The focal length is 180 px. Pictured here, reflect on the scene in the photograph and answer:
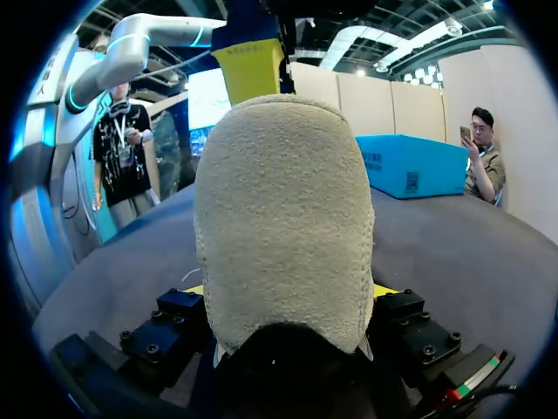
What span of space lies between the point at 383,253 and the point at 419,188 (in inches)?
10.87

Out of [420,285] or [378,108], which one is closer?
[420,285]

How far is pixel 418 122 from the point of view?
6.103 feet

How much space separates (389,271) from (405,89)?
110.53 inches

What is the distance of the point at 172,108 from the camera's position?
67.06 inches

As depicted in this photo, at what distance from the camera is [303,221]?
0.05 meters

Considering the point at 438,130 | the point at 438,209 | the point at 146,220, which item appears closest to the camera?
the point at 438,209

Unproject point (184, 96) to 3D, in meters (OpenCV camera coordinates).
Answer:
(-1.385, -1.531, 1.710)

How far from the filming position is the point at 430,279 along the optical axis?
12.9cm

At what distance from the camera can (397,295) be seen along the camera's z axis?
0.237 ft

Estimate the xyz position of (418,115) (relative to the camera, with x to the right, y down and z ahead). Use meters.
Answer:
(1.751, -1.371, 1.817)

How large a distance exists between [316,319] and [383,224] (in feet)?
0.78

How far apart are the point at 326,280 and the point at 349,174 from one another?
32mm

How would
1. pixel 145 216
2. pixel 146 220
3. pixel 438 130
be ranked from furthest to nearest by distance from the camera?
pixel 438 130 > pixel 145 216 > pixel 146 220

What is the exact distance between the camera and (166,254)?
0.20m

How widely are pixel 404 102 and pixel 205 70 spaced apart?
2.50 m

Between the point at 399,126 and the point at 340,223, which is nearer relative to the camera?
the point at 340,223

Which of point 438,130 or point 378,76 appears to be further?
point 378,76

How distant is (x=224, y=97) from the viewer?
145.9cm

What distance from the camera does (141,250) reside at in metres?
0.21

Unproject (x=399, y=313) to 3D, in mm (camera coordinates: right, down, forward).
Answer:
(47, 43, 61)

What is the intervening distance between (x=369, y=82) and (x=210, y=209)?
8.786ft

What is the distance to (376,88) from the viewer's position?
5.991 ft
